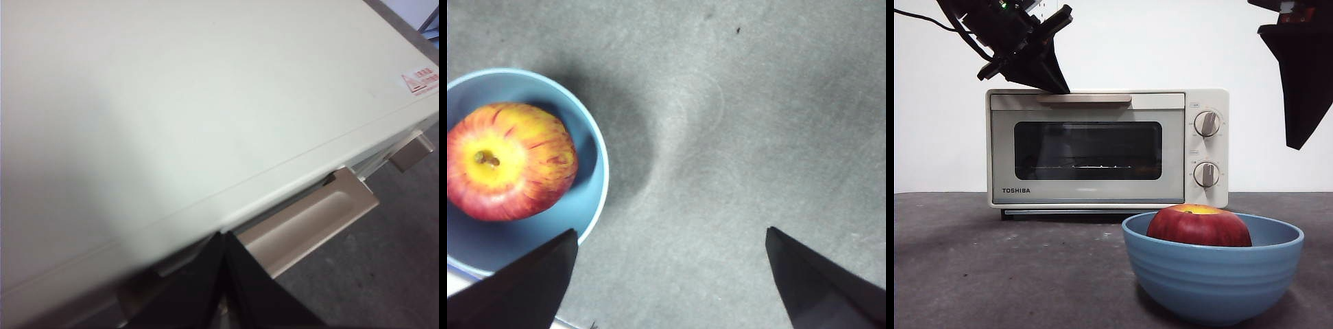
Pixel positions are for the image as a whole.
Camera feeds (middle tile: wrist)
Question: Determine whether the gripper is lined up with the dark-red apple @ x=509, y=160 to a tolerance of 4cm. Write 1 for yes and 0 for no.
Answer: 0

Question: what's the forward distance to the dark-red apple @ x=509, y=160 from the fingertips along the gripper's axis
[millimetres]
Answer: around 56mm

